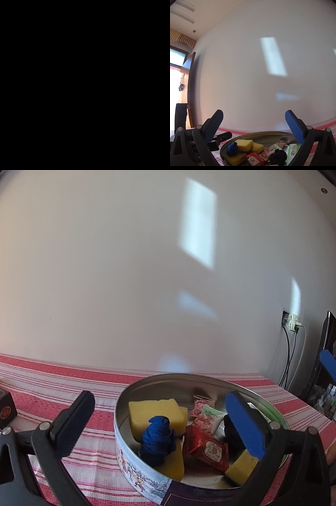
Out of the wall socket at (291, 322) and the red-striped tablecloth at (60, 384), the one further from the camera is the wall socket.
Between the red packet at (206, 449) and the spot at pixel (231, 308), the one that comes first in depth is the red packet at (206, 449).
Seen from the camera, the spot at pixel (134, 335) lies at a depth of four hundred thirty-eight millimetres.
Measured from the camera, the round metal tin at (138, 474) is ninety-five millimetres away.
